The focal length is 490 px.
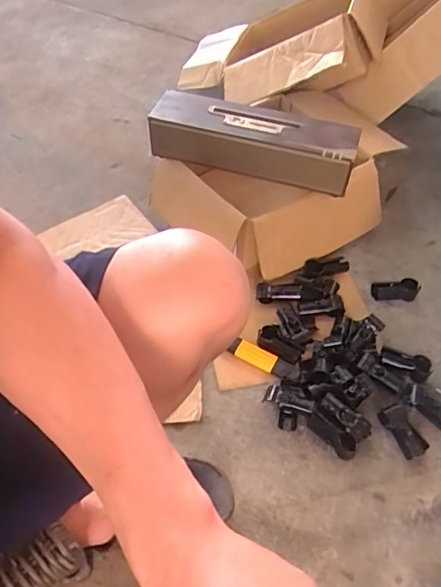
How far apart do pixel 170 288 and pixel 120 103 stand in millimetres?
1149

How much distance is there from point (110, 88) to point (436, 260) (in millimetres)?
1024

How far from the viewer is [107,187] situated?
1.15 meters

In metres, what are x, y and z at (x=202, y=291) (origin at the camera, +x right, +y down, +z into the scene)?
(-0.014, -0.002, 0.393)

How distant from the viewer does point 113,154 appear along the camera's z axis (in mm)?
1226

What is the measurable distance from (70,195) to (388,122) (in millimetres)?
786

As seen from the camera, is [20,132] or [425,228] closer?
[425,228]

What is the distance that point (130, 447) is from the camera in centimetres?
30.8

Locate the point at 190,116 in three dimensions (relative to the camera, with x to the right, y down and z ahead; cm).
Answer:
(-5.8, -33.6, 91.5)

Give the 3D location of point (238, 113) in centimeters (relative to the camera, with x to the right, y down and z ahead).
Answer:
(3.5, -34.2, 91.3)

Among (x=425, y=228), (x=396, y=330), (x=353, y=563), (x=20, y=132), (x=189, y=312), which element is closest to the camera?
(x=189, y=312)

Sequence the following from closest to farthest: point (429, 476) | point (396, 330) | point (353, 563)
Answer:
point (353, 563) < point (429, 476) < point (396, 330)

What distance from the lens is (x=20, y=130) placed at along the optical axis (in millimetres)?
1308

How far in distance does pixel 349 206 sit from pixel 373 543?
1.910ft

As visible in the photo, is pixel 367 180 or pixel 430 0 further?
pixel 430 0

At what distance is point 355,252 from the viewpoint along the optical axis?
0.99m

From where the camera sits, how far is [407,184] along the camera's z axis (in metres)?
1.16

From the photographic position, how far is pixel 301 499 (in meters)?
0.70

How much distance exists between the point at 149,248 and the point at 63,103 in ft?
3.86

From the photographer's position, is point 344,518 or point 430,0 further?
point 430,0

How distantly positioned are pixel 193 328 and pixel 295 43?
108.5cm

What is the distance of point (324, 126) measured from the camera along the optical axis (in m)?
0.91

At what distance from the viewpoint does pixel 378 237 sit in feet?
3.55
